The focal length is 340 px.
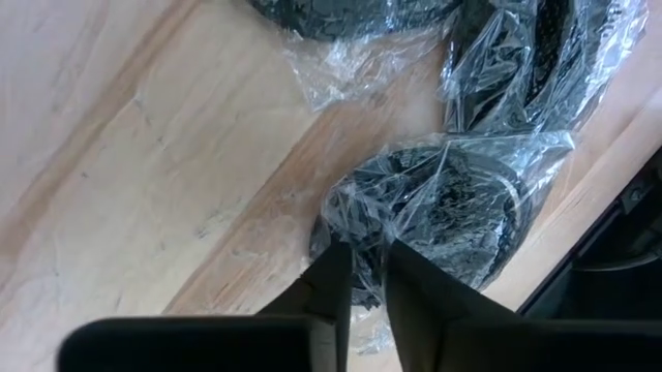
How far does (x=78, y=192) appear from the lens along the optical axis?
89 mm

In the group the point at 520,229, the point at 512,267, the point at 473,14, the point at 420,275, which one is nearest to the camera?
the point at 420,275

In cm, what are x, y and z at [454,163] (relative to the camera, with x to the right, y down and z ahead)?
(4.1, -0.9, 11.3)

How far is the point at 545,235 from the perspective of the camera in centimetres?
19.0

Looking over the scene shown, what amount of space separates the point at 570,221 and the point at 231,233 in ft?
0.63

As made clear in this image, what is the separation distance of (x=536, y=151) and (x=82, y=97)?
14.5 cm

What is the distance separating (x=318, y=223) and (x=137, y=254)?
5.8 centimetres

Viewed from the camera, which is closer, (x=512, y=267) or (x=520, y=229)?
(x=520, y=229)

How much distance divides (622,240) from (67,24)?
275 mm

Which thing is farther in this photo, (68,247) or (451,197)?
(451,197)

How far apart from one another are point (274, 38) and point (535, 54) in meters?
0.09

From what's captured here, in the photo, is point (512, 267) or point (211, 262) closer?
point (211, 262)

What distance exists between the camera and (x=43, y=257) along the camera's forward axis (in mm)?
92

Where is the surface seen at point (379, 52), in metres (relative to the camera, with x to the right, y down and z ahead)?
(0.014, -0.041, 0.100)

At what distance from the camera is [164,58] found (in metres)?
0.08

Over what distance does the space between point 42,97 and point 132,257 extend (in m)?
0.05

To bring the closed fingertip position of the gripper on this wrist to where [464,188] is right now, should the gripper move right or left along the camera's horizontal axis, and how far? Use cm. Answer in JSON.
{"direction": "right", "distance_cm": 3.6}

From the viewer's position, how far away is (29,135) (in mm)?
79

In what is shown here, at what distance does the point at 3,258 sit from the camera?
0.289 feet

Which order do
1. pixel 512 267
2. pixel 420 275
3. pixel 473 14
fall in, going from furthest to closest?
pixel 512 267 → pixel 473 14 → pixel 420 275

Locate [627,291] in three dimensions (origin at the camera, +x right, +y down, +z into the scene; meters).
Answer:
(0.199, 0.070, 0.224)

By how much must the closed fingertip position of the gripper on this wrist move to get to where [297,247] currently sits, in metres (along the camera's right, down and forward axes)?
(-0.023, 0.002, 0.013)

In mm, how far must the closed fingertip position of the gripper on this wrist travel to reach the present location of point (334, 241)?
10

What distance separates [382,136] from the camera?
0.11 m

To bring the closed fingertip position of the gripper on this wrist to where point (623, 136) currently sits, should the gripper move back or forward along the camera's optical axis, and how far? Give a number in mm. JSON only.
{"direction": "forward", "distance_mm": 68}

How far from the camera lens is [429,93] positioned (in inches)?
4.36

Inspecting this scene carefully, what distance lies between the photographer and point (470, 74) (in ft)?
0.35
